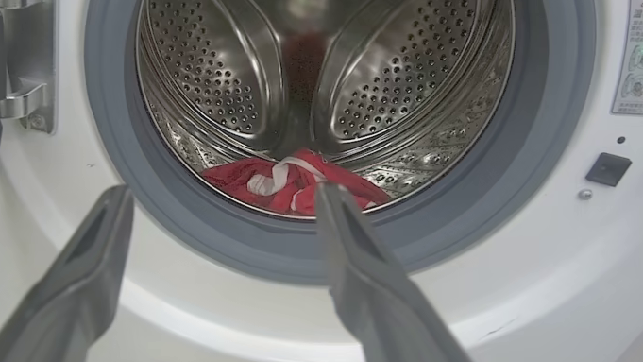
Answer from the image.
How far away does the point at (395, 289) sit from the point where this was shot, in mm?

Relative to the camera, the point at (395, 289) sits at a depth of 81 millimetres.

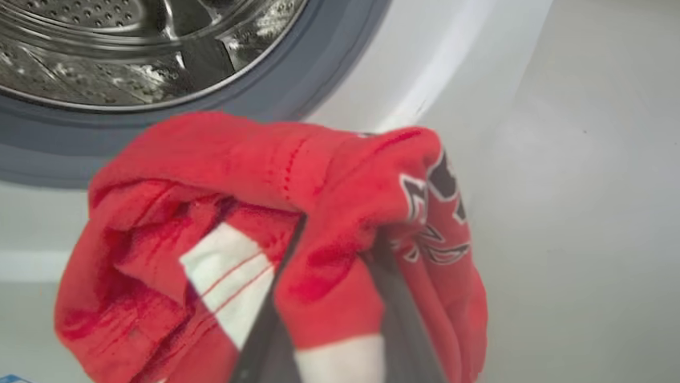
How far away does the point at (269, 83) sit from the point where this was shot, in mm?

Relative to the camera, the point at (269, 83) sits at a depth of 328 millimetres.

